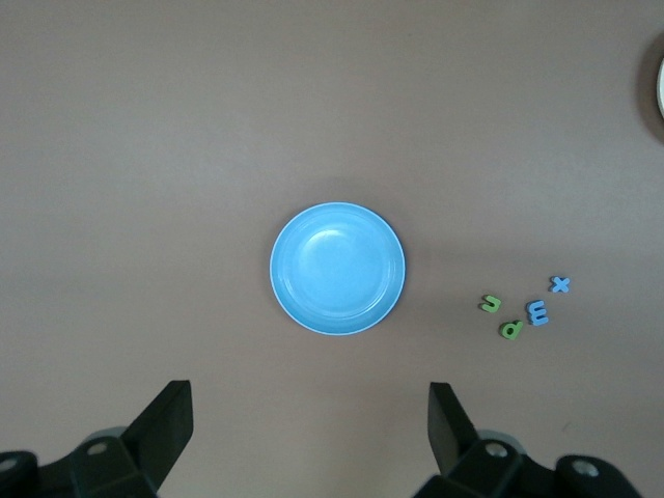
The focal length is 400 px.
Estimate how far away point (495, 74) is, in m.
0.579
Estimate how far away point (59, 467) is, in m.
0.105
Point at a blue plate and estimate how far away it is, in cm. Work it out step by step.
Position in the image: (337, 269)
Endpoints: (269, 269), (405, 269)
Apparent size = 405 - 269 = 136 px
Real size ~ 20.0 cm
Distance = focal length * real size / apparent size = 400 * 20.0 / 136 = 58.8 cm
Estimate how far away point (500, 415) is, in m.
0.643
